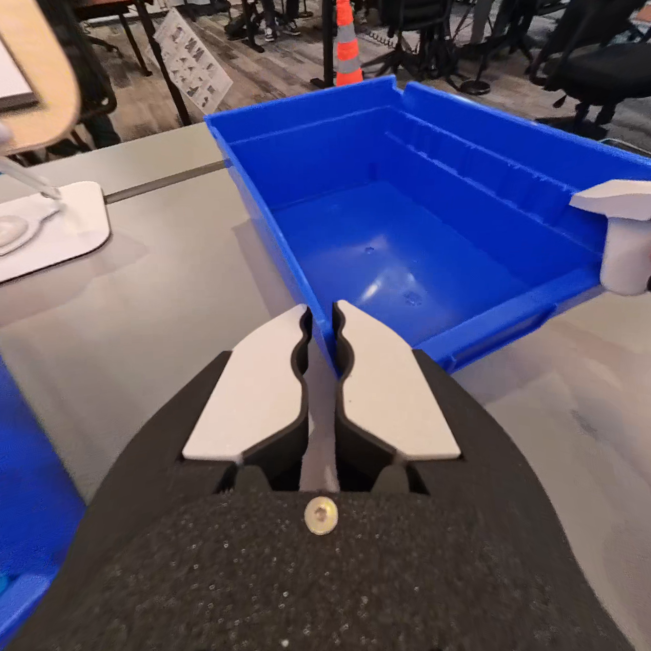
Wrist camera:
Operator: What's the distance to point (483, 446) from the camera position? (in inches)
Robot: 2.5 in
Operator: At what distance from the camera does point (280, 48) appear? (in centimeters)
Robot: 319.8 cm
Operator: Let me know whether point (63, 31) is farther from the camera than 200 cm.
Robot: no
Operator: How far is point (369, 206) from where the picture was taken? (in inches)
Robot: 12.5 in
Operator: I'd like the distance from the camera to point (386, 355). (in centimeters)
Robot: 9.2 cm
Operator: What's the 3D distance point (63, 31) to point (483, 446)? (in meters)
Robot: 1.963 m
